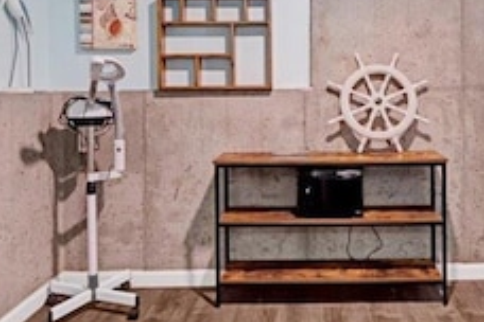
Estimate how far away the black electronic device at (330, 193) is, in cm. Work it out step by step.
Edge pixels: (297, 192), (363, 192)
Physical size: about 35.0 cm
Apparent size = 363 - 297 = 66 px
Focal length: about 610 px
Distance from the camera = focal length * physical size / apparent size = 610 * 35.0 / 66 = 323.5 cm
